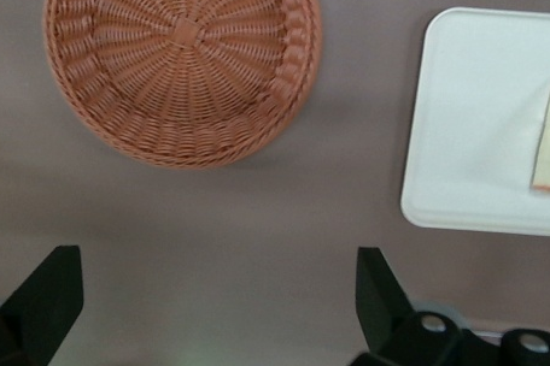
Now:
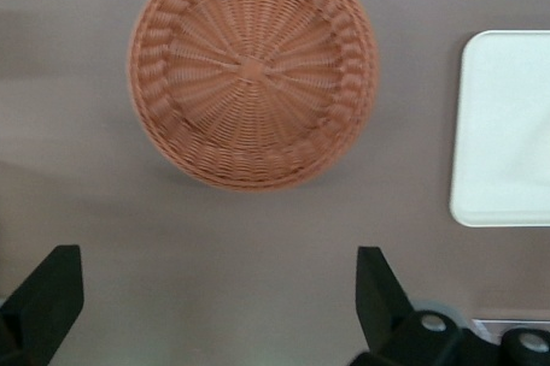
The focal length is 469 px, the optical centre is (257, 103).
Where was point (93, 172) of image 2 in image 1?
[14, 134]
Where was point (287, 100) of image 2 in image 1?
[224, 70]
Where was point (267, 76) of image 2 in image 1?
[201, 41]
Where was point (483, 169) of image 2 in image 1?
[440, 163]
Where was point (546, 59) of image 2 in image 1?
[521, 45]
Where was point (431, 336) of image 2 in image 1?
on the gripper
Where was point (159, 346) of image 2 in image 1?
[81, 324]
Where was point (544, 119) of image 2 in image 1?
[513, 113]
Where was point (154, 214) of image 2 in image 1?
[79, 185]
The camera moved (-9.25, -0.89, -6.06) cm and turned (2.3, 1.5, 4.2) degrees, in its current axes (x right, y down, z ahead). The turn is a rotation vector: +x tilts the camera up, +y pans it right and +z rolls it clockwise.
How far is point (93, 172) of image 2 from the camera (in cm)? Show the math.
Same point in image 1: (14, 134)
Lens distortion: small
Corrected for the turn = (14, 134) rotated by (-2.3, -1.5, -4.2) degrees = (1, 172)
Disparity in x = 1 - 93 = -92 px
Pixels from centre = 1 - 257 = -256 px
Depth = (focal length * move right - pixels from centre * move ahead) / disparity = (469 * (-9.25) - (-256) * (-6.06)) / (-92) = (-4338.25 - 1551.36) / (-92) = -5889.61 / (-92) = 64.0 cm
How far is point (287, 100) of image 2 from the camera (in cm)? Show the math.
Same point in image 1: (224, 70)
Lens distortion: small
Corrected for the turn = (224, 70) rotated by (-2.3, -1.5, -4.2) degrees = (210, 92)
Disparity in x = 210 - 287 = -77 px
Pixels from centre = 210 - 257 = -47 px
Depth = (focal length * move right - pixels from centre * move ahead) / disparity = (469 * (-9.25) - (-47) * (-6.06)) / (-77) = (-4338.25 - 284.82) / (-77) = -4623.07 / (-77) = 60.0 cm
